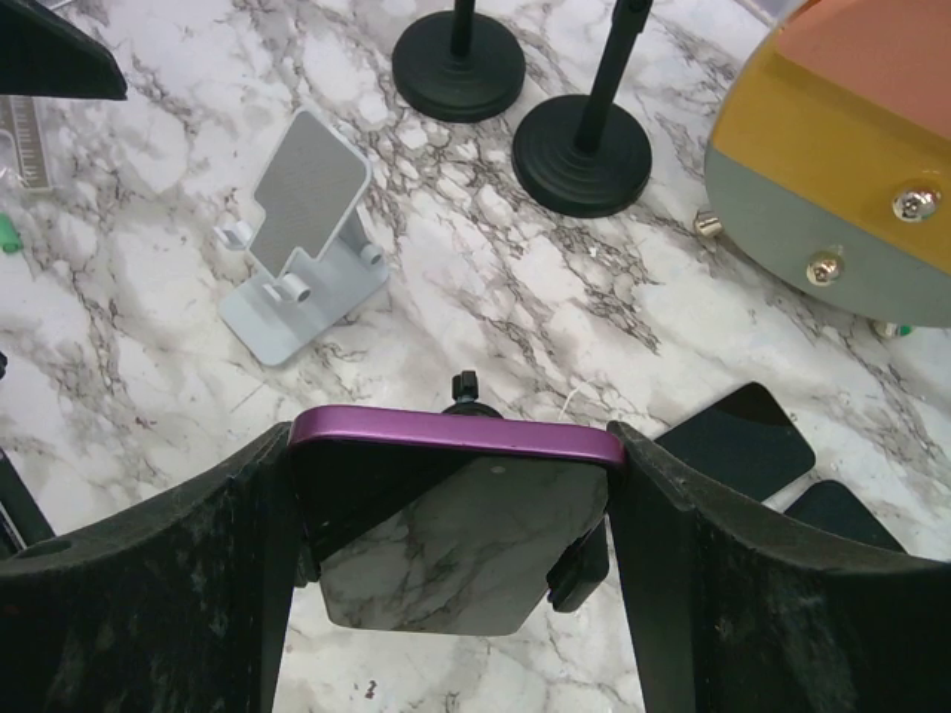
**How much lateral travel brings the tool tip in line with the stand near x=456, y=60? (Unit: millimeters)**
left 11

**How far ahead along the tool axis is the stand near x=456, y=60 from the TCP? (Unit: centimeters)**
41

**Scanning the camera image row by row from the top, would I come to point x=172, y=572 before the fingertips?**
no

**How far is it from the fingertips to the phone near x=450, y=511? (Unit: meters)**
0.02

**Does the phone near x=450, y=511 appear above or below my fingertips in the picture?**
below

